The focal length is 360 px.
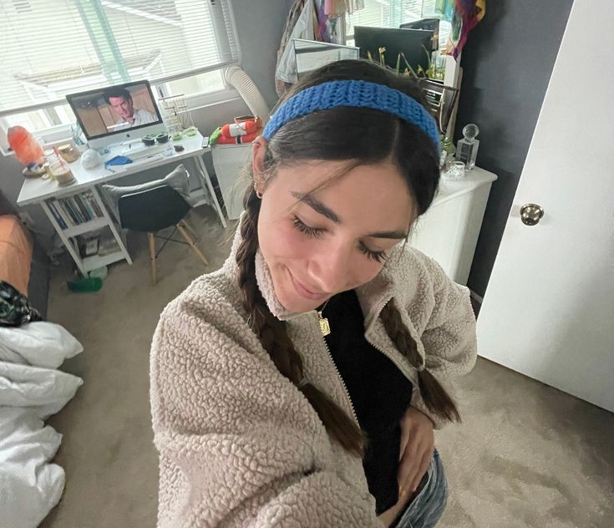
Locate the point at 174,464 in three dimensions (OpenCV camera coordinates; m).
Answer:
(-0.19, 0.28, 0.51)

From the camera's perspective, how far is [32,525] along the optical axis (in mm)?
1274

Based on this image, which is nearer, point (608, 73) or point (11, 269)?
point (608, 73)

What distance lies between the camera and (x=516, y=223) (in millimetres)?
1190

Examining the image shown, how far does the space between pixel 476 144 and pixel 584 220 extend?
543 mm

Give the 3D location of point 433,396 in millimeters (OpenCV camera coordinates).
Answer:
(262, 273, 740)

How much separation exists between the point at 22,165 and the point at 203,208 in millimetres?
1262

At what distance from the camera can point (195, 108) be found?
2.97 metres

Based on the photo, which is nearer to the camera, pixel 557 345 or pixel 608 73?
pixel 608 73

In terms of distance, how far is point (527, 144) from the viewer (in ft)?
4.38

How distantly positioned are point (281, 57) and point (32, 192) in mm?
1976

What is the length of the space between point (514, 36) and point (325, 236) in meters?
1.26

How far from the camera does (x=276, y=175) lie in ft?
1.63

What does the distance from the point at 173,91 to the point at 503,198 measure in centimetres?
270

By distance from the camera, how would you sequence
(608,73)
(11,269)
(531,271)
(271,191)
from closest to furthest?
(271,191) → (608,73) → (531,271) → (11,269)

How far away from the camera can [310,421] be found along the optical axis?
497mm

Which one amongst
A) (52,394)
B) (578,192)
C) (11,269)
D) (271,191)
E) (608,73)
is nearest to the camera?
(271,191)

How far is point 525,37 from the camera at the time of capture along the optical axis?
3.94 ft

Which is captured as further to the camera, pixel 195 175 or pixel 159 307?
pixel 195 175

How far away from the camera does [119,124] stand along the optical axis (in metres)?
2.48

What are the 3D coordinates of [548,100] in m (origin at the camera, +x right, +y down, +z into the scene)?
(0.63, -0.43, 0.94)

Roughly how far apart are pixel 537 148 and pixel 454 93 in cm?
52

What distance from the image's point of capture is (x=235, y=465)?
1.40 feet
